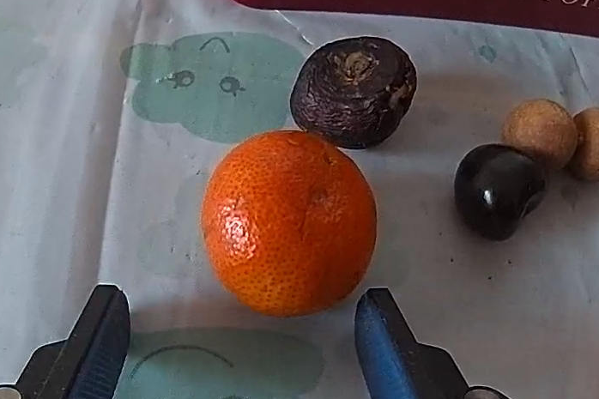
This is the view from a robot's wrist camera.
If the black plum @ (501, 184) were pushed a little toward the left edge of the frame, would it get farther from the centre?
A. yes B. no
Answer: B. no
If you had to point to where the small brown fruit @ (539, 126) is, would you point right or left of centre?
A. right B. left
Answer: A. right
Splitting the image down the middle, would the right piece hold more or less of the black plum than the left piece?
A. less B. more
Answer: B. more
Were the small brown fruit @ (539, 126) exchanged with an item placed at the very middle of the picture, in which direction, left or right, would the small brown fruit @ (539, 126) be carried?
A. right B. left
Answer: B. left
